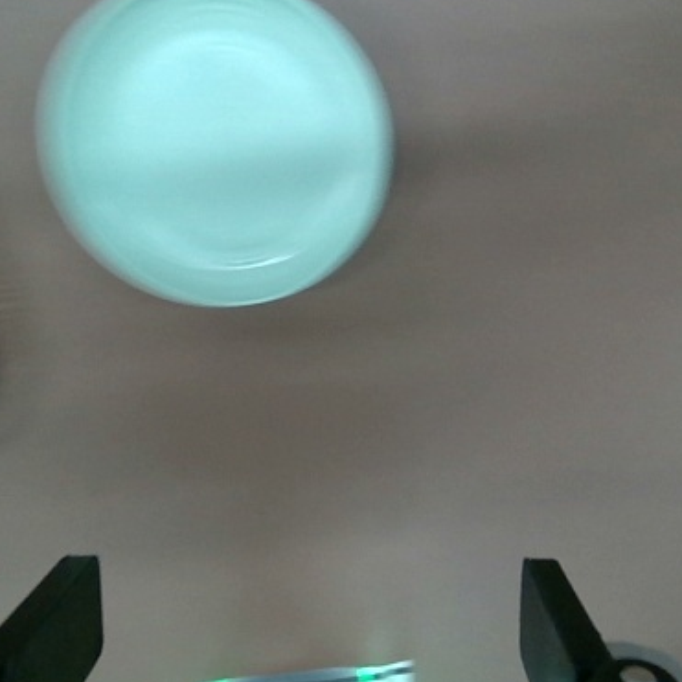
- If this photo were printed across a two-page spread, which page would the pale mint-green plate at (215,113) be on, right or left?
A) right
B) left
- B
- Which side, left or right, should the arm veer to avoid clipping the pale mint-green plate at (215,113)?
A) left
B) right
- B
